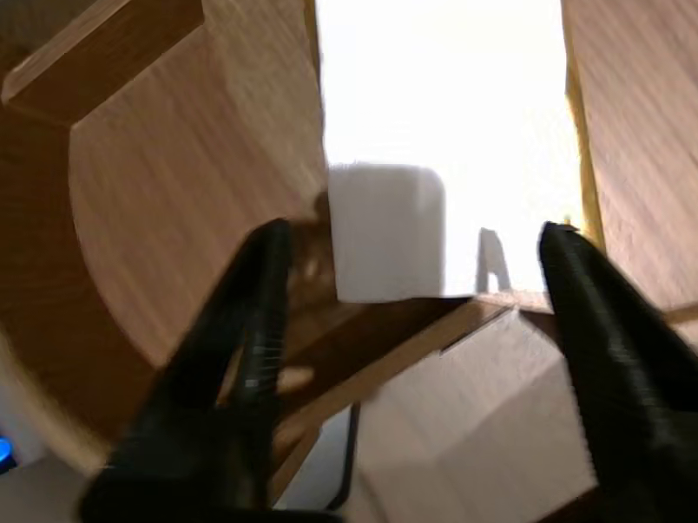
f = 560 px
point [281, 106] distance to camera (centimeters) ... 27.4
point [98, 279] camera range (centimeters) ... 41.0
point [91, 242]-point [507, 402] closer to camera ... point [91, 242]
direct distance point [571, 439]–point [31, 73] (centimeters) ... 74.2
